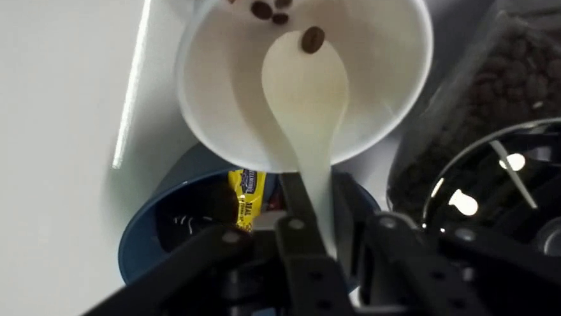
### I'd like to know which is nearer the camera: point (109,97) or point (13,221).
point (109,97)

### how far is point (109,97) from point (99,262) in real life
(in metres) Round it.
0.18

### Estimate the camera's range to point (292,313). (in metres) Round it.
0.09

### Can you tell how much farther the camera is from point (531,22) than from point (338,231) in metres? Round it.
0.06

### Where along the depth axis is point (445,138), counting from the camera in metres? Round it.
0.21

### please estimate depth for point (99,262)
(in metres) Round it.
0.41

